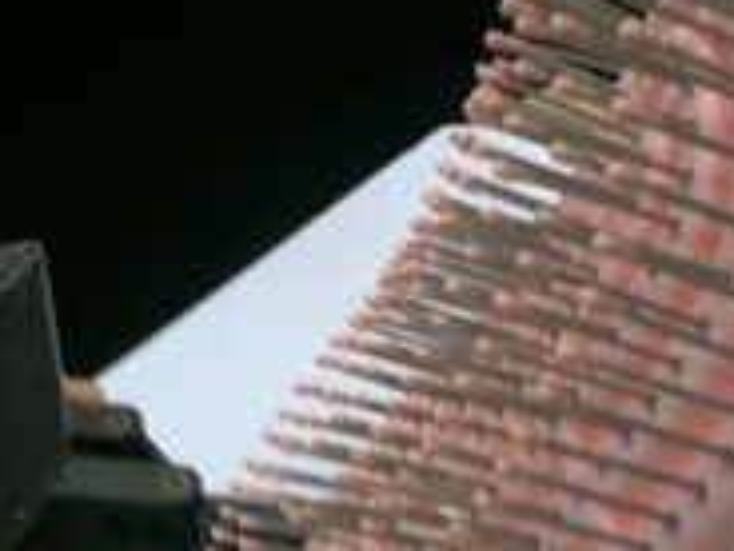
the spot at pixel (x=97, y=329) range from camera (m): 1.212
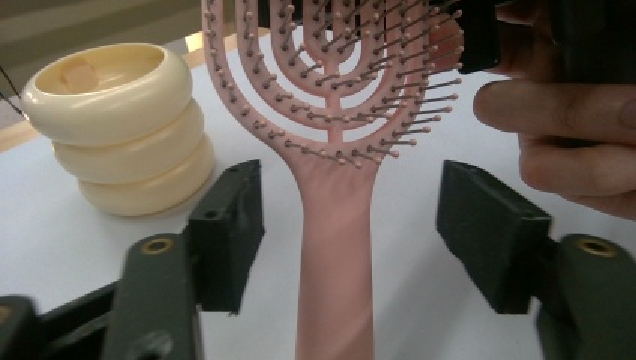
the spot at pixel (x=12, y=129) range from camera (m): 0.370
